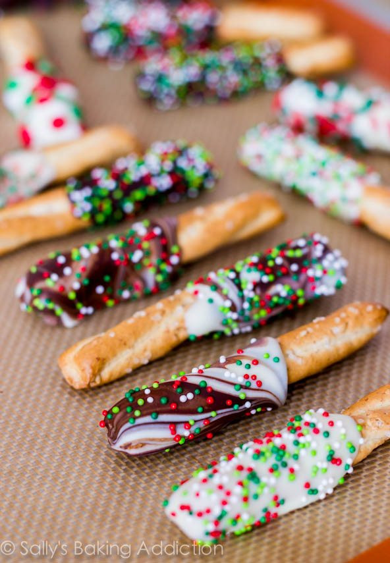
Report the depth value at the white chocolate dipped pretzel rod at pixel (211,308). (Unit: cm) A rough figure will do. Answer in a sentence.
The white chocolate dipped pretzel rod at pixel (211,308) lies at roughly 29 cm from the camera.
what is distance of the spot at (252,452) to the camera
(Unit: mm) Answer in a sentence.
In this image, the depth of the spot at (252,452) is roughly 255 mm.
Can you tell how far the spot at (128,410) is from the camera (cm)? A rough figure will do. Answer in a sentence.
The z-distance from the camera to the spot at (128,410) is 26 cm.
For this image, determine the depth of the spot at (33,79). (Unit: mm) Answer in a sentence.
In camera coordinates, the spot at (33,79) has a depth of 383 mm.
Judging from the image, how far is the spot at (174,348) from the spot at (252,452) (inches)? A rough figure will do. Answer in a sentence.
The vector from the spot at (174,348) to the spot at (252,452) has a length of 2 in.
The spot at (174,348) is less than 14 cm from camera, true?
Nope
